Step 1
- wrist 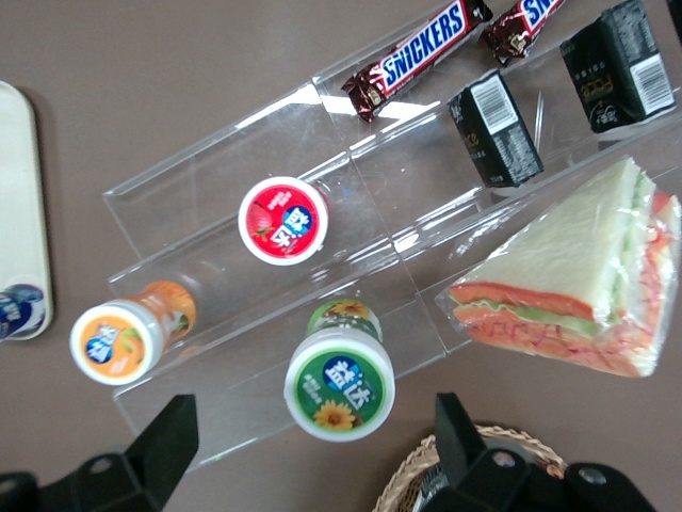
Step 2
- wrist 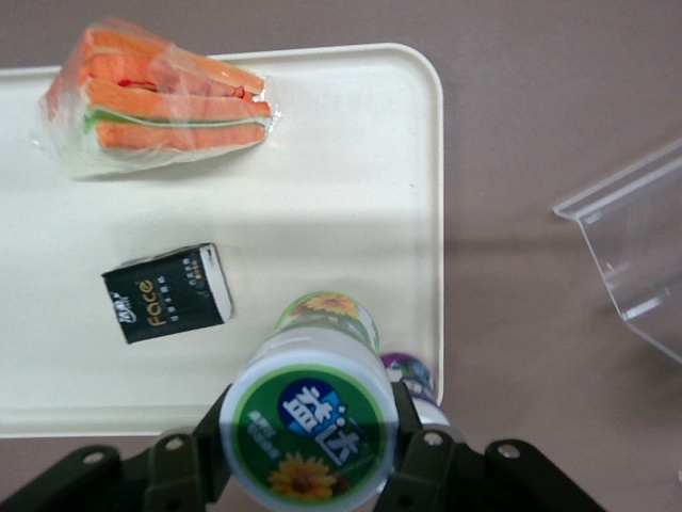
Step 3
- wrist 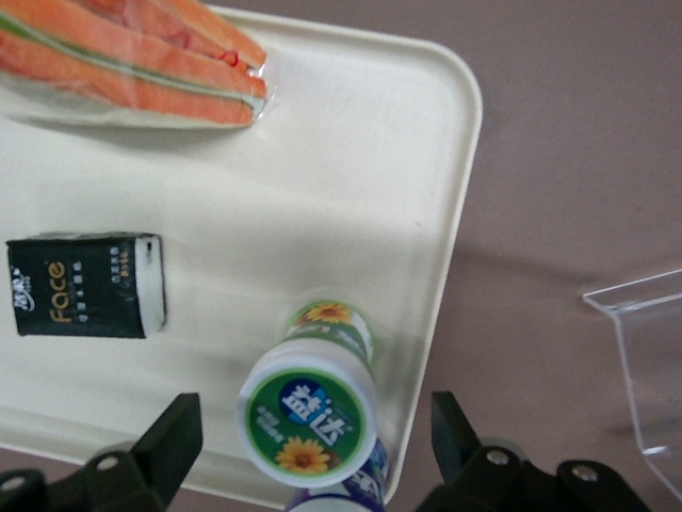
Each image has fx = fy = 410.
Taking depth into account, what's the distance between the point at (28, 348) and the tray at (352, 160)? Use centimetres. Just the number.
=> 23.0
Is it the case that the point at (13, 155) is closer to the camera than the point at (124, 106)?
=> no
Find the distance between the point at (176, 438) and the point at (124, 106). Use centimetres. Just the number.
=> 11.5
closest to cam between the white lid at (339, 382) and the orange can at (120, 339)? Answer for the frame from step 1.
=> white lid
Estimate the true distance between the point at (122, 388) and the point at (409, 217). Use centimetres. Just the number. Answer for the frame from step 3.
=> 20.3
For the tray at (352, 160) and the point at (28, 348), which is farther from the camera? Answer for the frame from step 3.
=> point at (28, 348)
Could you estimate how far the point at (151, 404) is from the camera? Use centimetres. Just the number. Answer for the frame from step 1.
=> 29.9
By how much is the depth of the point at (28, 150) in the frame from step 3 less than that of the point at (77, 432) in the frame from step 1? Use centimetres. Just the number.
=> 23.5
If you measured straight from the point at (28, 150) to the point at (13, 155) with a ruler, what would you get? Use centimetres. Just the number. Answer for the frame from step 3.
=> 1.0
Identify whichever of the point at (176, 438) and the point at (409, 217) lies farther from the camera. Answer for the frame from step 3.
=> point at (409, 217)
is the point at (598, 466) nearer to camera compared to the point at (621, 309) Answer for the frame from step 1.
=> yes
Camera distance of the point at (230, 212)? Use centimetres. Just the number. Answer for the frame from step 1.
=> 42.3
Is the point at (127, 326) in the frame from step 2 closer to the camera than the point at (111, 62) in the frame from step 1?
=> yes
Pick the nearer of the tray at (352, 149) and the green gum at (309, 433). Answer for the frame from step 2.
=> green gum
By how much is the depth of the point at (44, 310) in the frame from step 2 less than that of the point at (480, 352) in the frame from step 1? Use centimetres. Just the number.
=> 12.4
